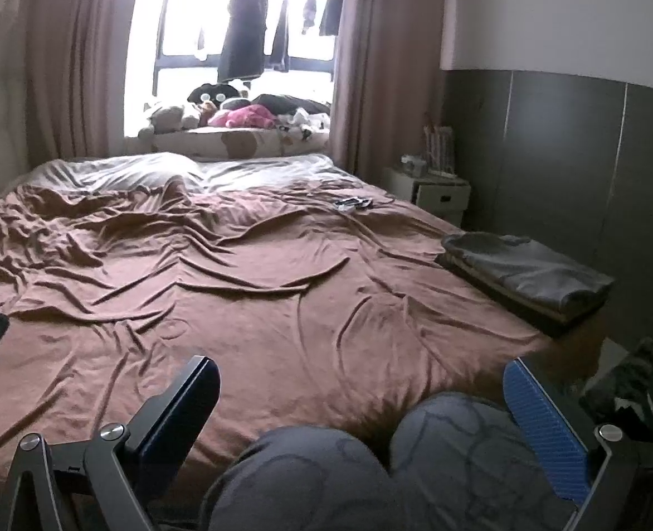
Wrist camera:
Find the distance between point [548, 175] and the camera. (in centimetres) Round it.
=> 146
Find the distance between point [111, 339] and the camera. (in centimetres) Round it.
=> 46
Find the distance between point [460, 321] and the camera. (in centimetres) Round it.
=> 56
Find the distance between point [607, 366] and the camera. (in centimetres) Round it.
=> 94
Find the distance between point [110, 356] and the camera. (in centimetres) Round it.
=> 43
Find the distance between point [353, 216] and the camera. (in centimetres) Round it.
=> 101
